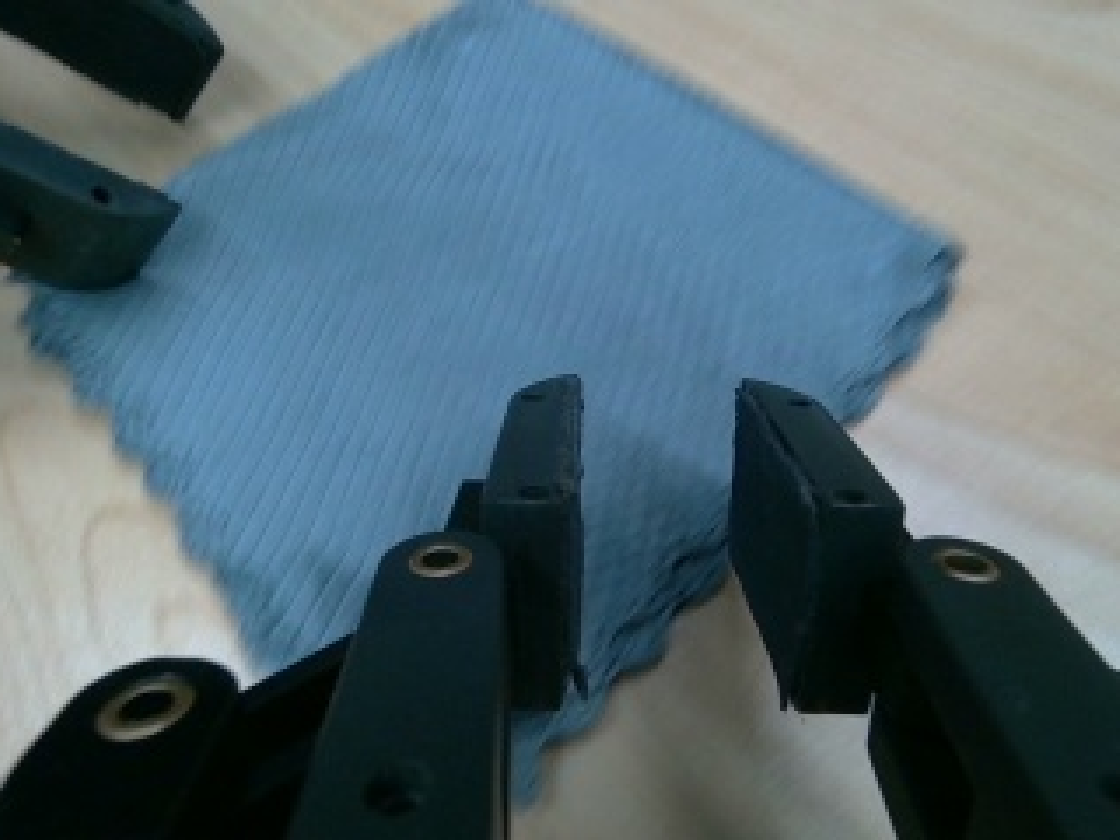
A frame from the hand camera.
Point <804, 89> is 0 millimeters above the tabletop.
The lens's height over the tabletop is 112 millimeters.
